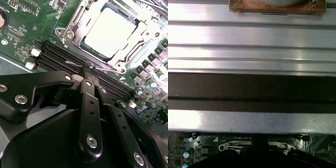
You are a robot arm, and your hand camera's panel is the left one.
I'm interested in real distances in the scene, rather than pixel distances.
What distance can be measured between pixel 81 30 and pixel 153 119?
0.188 metres

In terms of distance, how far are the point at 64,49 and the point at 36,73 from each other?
0.082 m

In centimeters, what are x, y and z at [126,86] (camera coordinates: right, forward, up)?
(5.9, 19.9, -0.4)

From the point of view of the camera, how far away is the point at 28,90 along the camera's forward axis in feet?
0.258

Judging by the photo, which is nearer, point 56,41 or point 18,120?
point 18,120

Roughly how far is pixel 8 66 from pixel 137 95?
0.175m

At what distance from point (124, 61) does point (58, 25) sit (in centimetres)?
8.9

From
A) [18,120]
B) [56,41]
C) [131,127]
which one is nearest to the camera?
[18,120]

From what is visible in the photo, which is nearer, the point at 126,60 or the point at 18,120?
the point at 18,120

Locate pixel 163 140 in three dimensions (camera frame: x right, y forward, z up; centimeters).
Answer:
(10.8, 19.2, -7.6)

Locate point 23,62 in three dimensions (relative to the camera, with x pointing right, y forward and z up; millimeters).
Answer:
(-81, 180, 29)

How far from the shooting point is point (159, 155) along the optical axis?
8.0 cm

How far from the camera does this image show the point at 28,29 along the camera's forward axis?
15.5cm

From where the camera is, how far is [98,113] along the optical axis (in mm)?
85

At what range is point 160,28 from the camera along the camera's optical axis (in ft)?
0.498

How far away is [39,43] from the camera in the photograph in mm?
148

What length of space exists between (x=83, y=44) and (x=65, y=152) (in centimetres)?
12.4

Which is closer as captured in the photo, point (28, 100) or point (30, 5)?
point (28, 100)

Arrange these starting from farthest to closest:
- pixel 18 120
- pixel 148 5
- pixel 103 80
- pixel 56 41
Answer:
pixel 103 80 → pixel 56 41 → pixel 148 5 → pixel 18 120

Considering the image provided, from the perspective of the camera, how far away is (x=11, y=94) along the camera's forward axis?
0.070 meters

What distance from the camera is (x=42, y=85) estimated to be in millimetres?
89

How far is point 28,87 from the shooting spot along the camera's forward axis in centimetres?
8.0

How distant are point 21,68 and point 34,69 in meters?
0.016
